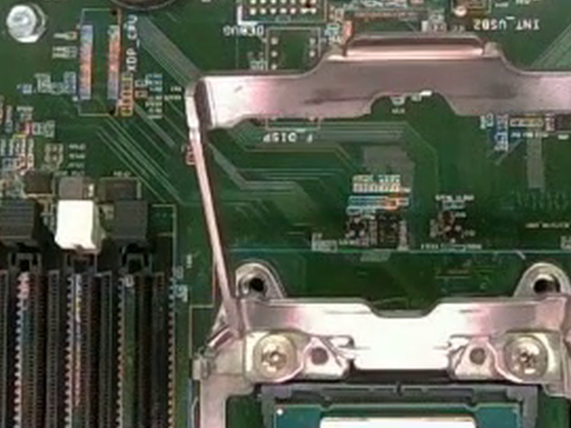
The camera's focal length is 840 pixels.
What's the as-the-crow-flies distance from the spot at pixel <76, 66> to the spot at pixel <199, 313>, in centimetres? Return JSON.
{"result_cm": 5.5}
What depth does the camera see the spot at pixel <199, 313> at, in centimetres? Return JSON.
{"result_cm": 16.5}
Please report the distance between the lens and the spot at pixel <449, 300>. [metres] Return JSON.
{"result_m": 0.156}
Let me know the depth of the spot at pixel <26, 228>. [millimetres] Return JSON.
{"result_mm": 150}
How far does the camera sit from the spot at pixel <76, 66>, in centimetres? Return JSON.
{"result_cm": 16.8}
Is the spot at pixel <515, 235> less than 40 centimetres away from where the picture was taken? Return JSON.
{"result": true}
